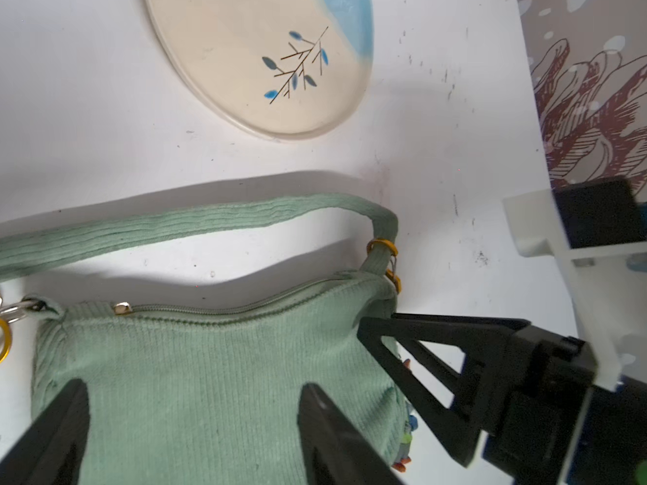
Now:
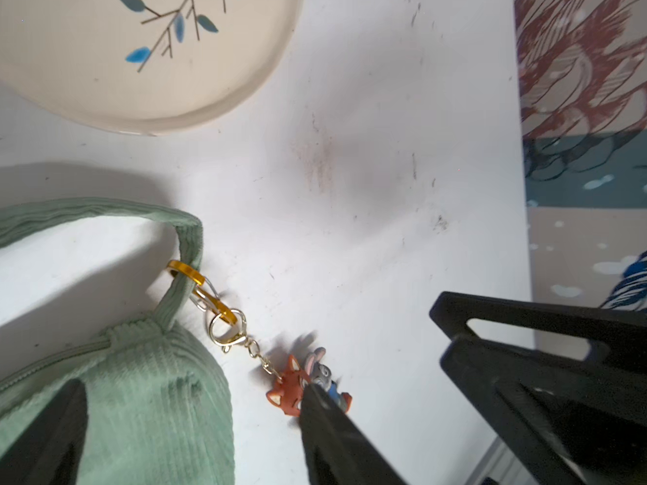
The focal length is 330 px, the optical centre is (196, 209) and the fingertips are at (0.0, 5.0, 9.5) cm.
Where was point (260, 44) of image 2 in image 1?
[343, 97]
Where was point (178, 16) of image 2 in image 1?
[294, 74]
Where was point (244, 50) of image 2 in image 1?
[332, 99]
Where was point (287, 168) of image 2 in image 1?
[357, 186]
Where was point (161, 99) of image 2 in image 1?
[282, 121]
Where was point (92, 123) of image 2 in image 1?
[245, 128]
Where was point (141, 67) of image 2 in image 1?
[272, 101]
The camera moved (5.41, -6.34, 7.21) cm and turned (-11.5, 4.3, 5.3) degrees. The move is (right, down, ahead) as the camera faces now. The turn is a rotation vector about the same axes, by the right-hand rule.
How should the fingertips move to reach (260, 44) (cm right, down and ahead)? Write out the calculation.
In image 1: (343, 97)
Lens distortion: small
Corrected for the turn = (343, 97) rotated by (11.5, -4.3, -5.3) degrees = (312, 8)
Parallax in x = 312 − 260 = 52 px
Pixels from centre = 312 − 196 = 116 px
Depth = (focal length × move right − pixels from centre × move ahead) / parallax = (330 × 5.41 − 116 × 7.21) / 52 = (1785.3 − 836.36) / 52 = 948.94 / 52 = 18.2 cm
Right of the camera ≈ 3.6 cm
Down from the camera ≈ -8.5 cm
Offset = (right, down, depth) − fingertips = (3.6, -8.5, 18.2) − (0.0, 5.0, 9.5) = (3.6, -13.5, 8.7) cm
Between the fingers? no
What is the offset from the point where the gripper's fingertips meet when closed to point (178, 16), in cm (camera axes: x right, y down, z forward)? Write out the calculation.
In image 1: (294, 74)
Lens distortion: small
Corrected for the turn = (294, 74) rotated by (11.5, -4.3, -5.3) degrees = (260, -16)
Parallax in x = 260 − 178 = 82 px
Pixels from centre = 260 − 196 = 64 px
Depth = (focal length × move right − pixels from centre × move ahead) / parallax = (330 × 5.41 − 64 × 7.21) / 82 = (1785.3 − 461.44) / 82 = 1323.86 / 82 = 16.1 cm
Right of the camera ≈ -0.9 cm
Down from the camera ≈ -8.7 cm
Offset = (right, down, depth) − fingertips = (-0.9, -8.7, 16.1) − (0.0, 5.0, 9.5) = (-0.9, -13.7, 6.6) cm
Between the fingers? no
